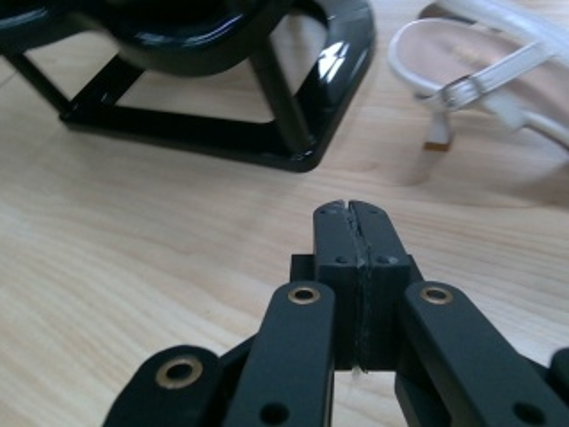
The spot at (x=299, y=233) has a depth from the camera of 22.8 centimetres.
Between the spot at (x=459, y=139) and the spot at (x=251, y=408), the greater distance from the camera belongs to the spot at (x=459, y=139).
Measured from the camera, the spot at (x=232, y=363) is 6.5 centimetres away.
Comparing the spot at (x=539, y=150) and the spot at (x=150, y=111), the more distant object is the spot at (x=150, y=111).
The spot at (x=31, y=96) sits 44.3 centimetres from the camera.
